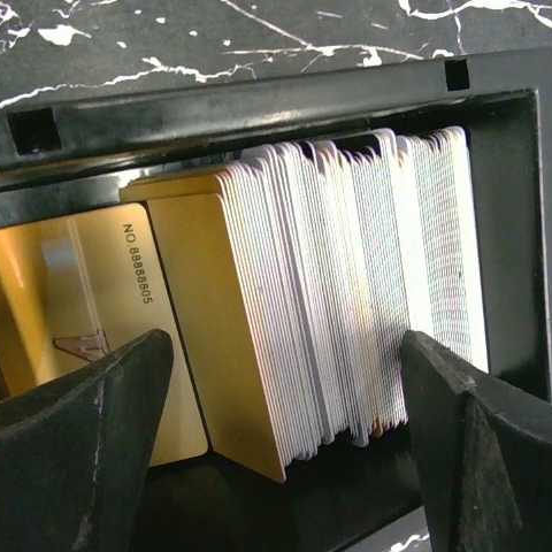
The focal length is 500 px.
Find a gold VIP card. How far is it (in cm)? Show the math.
Position in the image: (66, 278)
Endpoints: (0, 367), (175, 321)
Apparent size = sqrt((175 - 0)^2 + (367 - 321)^2) = 181 px
Real size ≈ 4.9 cm
Depth = focal length * real size / apparent size = 500 * 4.9 / 181 = 13.5 cm
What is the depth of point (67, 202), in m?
0.15
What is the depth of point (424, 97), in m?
0.12
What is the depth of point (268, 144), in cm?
12.4
